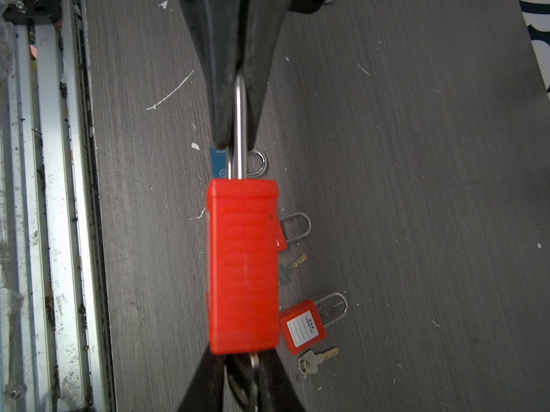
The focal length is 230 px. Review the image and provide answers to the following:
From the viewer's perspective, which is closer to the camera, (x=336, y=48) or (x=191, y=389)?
(x=191, y=389)

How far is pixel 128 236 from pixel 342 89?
0.340m

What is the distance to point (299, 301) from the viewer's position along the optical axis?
0.289m

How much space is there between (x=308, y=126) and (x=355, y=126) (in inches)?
2.76

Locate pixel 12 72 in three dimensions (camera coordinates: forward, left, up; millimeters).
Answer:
(226, 303, 145)

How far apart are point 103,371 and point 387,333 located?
335 mm

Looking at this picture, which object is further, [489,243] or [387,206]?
[489,243]

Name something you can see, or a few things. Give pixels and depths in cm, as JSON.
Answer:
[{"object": "red padlock", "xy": [243, 267], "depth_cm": 6.4}, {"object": "small silver key", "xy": [253, 359], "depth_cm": 6.7}]

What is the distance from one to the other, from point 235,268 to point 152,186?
24.1 centimetres

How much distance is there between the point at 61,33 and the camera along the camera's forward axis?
0.826 ft

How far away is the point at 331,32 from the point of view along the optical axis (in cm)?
36.2

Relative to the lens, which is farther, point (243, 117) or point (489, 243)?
point (489, 243)

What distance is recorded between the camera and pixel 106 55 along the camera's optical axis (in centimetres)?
26.4

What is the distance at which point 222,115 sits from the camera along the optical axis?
0.246 ft

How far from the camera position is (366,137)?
1.150 ft

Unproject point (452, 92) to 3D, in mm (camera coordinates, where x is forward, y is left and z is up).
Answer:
(407, -270, 165)

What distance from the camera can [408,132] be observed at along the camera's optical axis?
1.221 ft

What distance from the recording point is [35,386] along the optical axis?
19.6 cm
